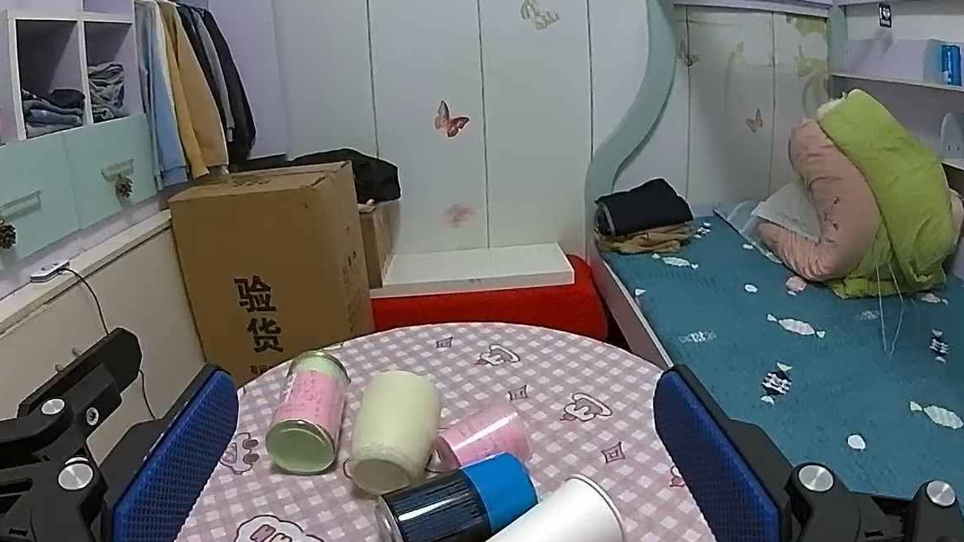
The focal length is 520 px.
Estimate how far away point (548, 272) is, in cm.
167.4
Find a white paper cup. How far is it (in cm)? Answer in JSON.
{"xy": [571, 530], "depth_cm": 29.5}
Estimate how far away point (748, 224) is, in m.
1.679
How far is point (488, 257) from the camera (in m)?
1.858
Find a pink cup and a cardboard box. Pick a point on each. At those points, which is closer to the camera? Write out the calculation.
Pink cup: pixel (488, 433), depth ≈ 41.7 cm
Cardboard box: pixel (372, 233), depth ≈ 164.2 cm
Comparison: 41.7 < 164.2
Answer: pink cup
